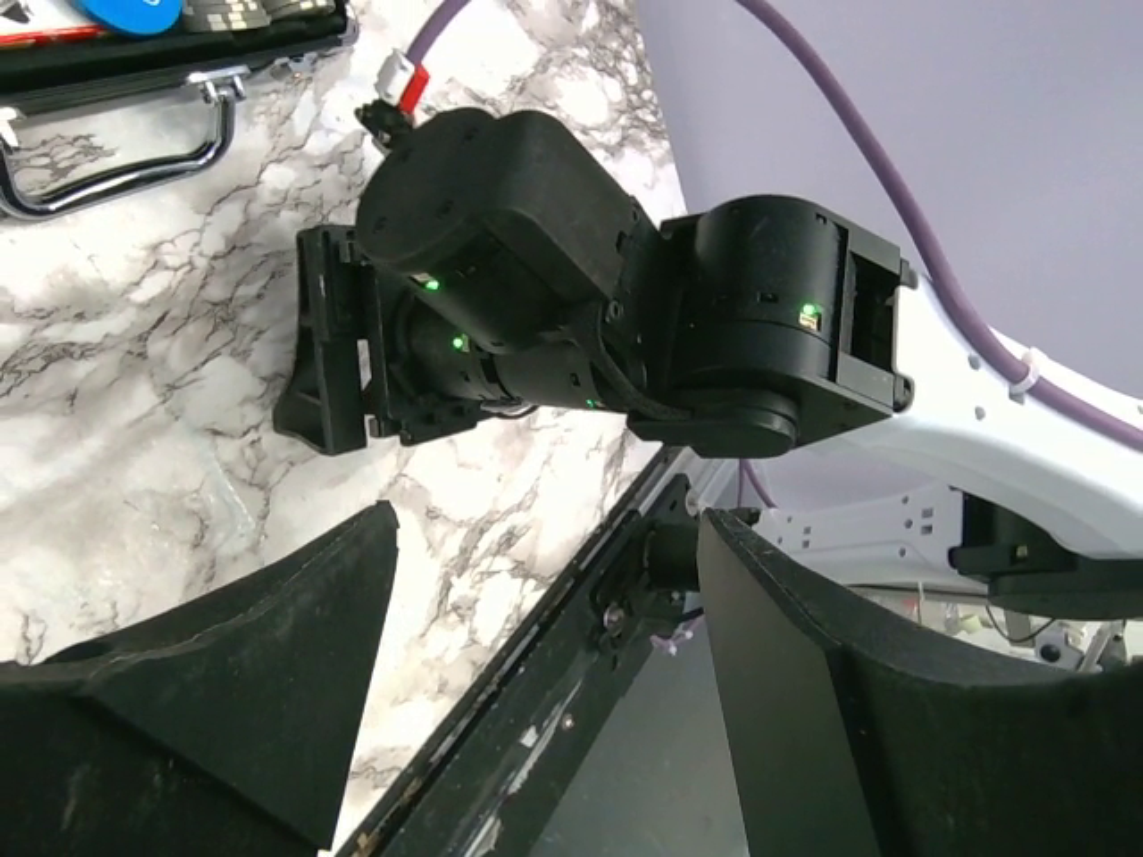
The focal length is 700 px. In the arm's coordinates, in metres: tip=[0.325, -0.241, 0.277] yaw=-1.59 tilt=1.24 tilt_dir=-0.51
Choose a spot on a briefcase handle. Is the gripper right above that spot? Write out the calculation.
Briefcase handle: pixel (220, 88)
Where the gripper would land: (80, 521)
Error right in the picture ≈ 0.030 m
Error up in the picture ≈ 0.201 m
Picture right, in the arm's axes = (cos(yaw), sin(yaw)) = (cos(-1.59), sin(-1.59)) = (-0.019, -1.000)
Picture up, in the arm's axes = (-sin(yaw), cos(yaw)) = (1.000, -0.019)
Move = error right × picture right + error up × picture up = 0.030 × (-0.019, -1.000) + 0.201 × (1.000, -0.019) = (0.200, -0.034) m
Goal = tip + move = (0.325, -0.241) + (0.200, -0.034) = (0.525, -0.275) m
Distance to move = √(0.200² + (-0.034)²) = 0.203 m
Lined up (within 0.02 m)? 0.203 ≥ 0.02, so no
